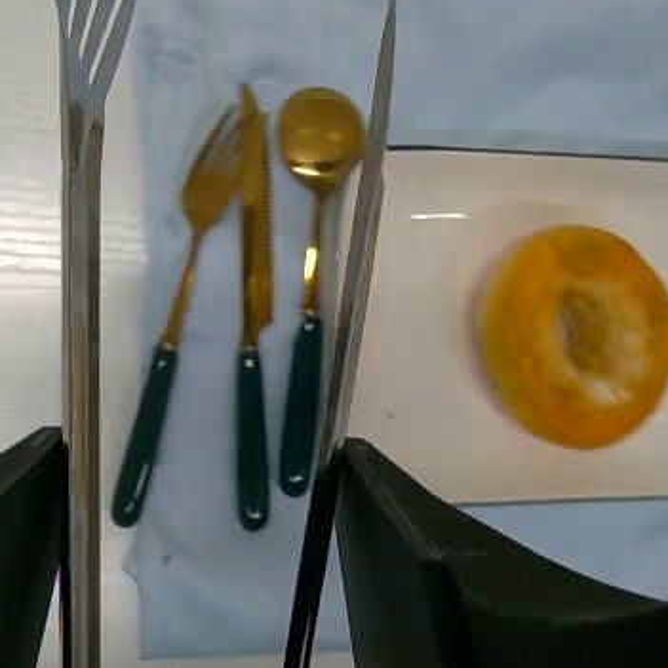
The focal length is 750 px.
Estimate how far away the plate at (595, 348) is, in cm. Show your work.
Physical size: about 15.3 cm
Opposite edges: (588, 497), (605, 159)
Size in pixels = sqrt((605 - 588)^2 + (497 - 159)^2) = 338 px
Distance from the camera = focal length * physical size / size in pixels = 750 * 15.3 / 338 = 33.9 cm
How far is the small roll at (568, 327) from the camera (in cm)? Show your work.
Physical size: about 9.3 cm
Opposite edges: (502, 262), (653, 412)
Size in pixels = sqrt((653 - 502)^2 + (412 - 262)^2) = 213 px
Distance from the camera = focal length * physical size / size in pixels = 750 * 9.3 / 213 = 32.7 cm
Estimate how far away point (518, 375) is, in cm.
31.1
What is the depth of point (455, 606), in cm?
6.9
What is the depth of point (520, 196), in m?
0.328
